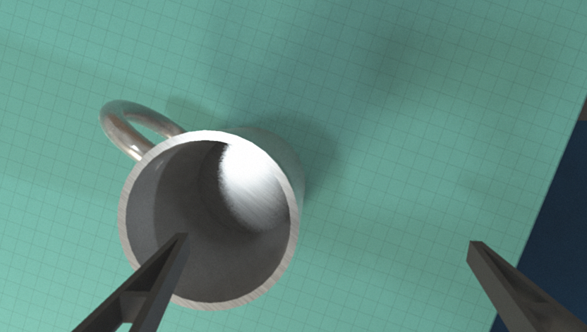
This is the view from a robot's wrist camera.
- distance camera to the mug at (208, 204): 258 mm
- the point at (579, 22) depth: 242 mm
- distance between the point at (334, 238) and the mug at (208, 204): 77 mm
